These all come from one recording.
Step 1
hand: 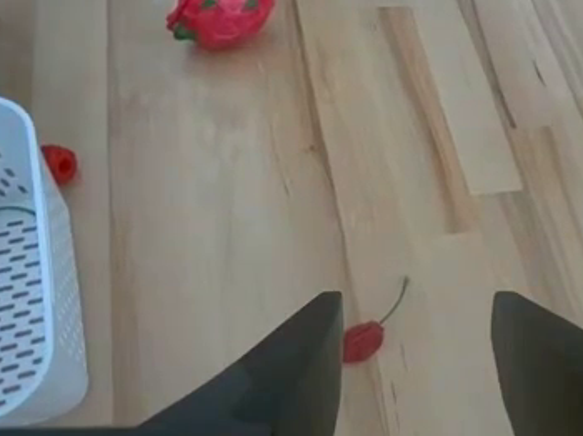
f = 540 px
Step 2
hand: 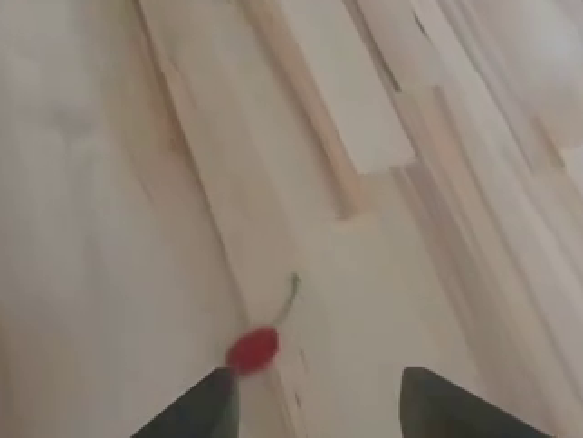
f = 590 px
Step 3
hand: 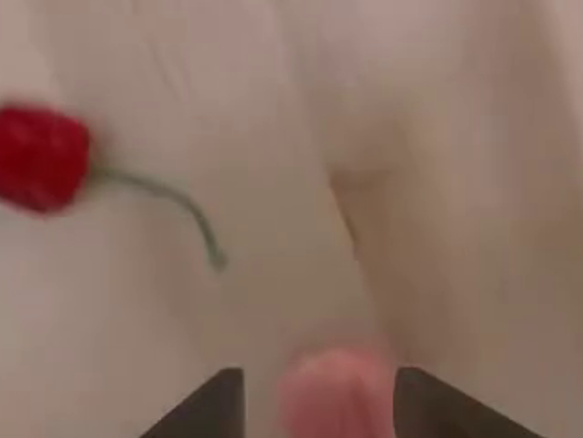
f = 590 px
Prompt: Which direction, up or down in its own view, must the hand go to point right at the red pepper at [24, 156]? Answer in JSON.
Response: {"value": "up"}

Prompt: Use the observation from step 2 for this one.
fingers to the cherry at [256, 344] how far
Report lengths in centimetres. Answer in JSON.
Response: {"value_cm": 20.0}

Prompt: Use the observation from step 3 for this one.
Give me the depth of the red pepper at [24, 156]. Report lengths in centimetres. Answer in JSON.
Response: {"value_cm": 12.0}

